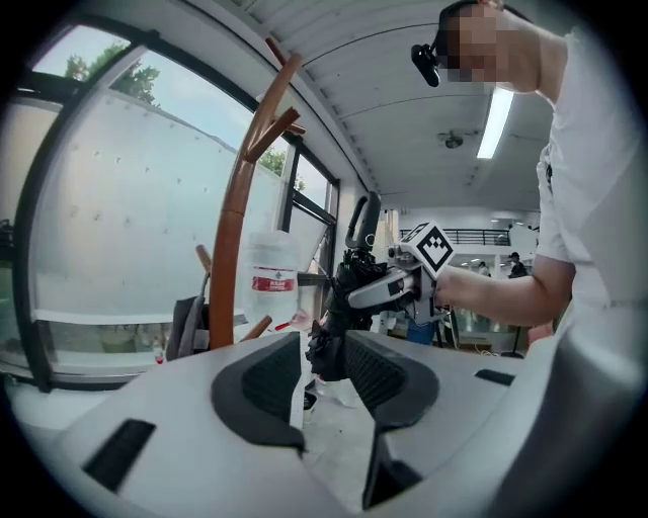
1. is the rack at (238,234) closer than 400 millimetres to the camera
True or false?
True.
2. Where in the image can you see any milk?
Not found.
